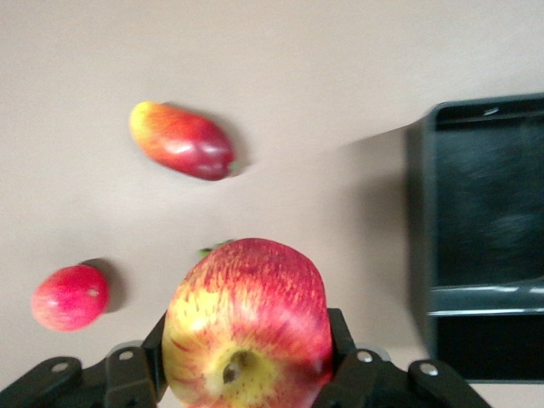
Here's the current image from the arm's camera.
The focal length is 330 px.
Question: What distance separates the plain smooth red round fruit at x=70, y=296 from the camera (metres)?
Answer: 0.37 metres

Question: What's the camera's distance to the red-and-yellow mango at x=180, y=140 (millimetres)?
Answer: 325 millimetres

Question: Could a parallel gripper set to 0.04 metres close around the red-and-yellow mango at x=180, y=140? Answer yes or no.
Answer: no

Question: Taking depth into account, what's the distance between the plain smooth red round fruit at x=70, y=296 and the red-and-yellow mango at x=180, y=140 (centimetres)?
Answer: 22 centimetres

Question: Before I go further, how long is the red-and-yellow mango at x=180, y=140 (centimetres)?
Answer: 12 centimetres

